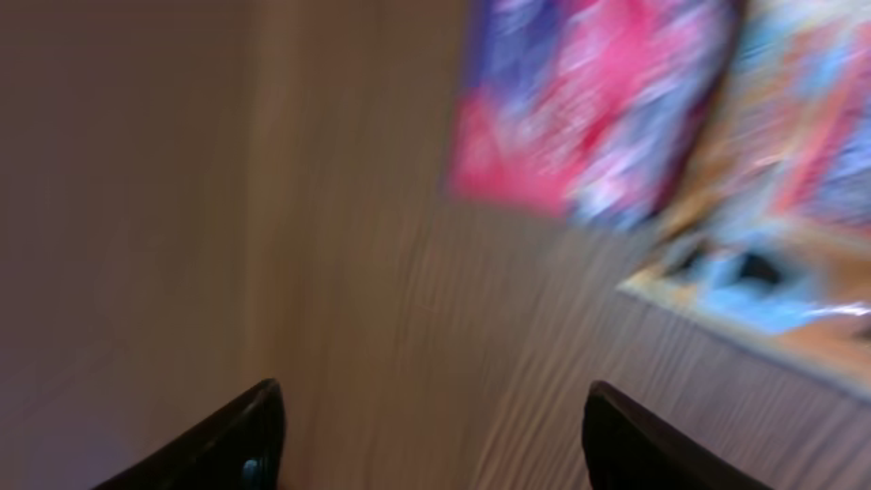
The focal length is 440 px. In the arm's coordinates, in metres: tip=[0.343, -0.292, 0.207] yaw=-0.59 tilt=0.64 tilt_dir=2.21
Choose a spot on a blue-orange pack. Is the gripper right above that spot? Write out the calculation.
Blue-orange pack: pixel (776, 245)
Going straight down, the gripper lands at: (640, 235)
Error right in the picture ~ 0.064 m
Error up in the picture ~ 0.010 m (as if seen from straight overhead; perspective puts the point's pixel below the landing spot)
Picture right, in the arm's axes = (cos(yaw), sin(yaw)) = (cos(-0.59), sin(-0.59)) = (0.831, -0.556)
Picture up, in the arm's axes = (-sin(yaw), cos(yaw)) = (0.556, 0.831)
Move = error right * picture right + error up * picture up = 0.064 * (0.831, -0.556) + 0.010 * (0.556, 0.831) = (0.059, -0.027) m
Goal = tip + move = (0.343, -0.292) + (0.059, -0.027) = (0.402, -0.319) m
Length of the move = sqrt(0.059**2 + (-0.027)**2) = 0.065 m
Lined up (within 0.02 m)? 0.065 >= 0.02, so no
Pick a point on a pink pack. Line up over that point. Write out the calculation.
Pink pack: pixel (584, 95)
Going straight down, the gripper lands at: (640, 235)
Error right in the picture ~ -0.023 m
Error up in the picture ~ 0.078 m
Picture right, in the arm's axes = (cos(yaw), sin(yaw)) = (cos(-0.59), sin(-0.59)) = (0.831, -0.556)
Picture up, in the arm's axes = (-sin(yaw), cos(yaw)) = (0.556, 0.831)
Move = error right * picture right + error up * picture up = -0.023 * (0.831, -0.556) + 0.078 * (0.556, 0.831) = (0.024, 0.078) m
Goal = tip + move = (0.343, -0.292) + (0.024, 0.078) = (0.367, -0.214) m
Length of the move = sqrt(0.024**2 + 0.078**2) = 0.082 m
Already lined up (within 0.02 m)? 0.082 >= 0.02, so no
